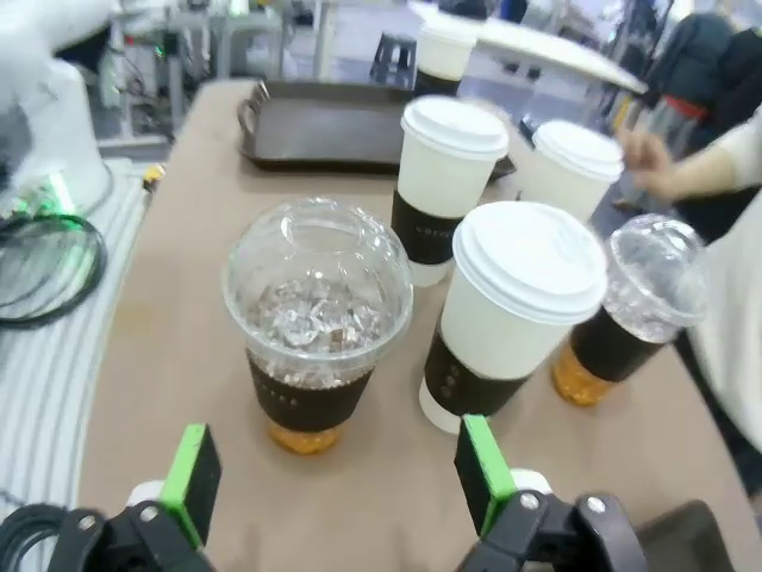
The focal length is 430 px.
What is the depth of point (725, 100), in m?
1.784
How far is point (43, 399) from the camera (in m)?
0.400
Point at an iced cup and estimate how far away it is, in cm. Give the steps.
Location: (318, 291)
Edges: (246, 346), (411, 291)
Size in the image = sqrt((411 - 246)**2 + (346 - 291)**2) = 174 px
Physical size ~ 7.9 cm
Depth = focal length * physical size / size in the image = 430 * 7.9 / 174 = 19.5 cm
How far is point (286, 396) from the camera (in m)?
0.213
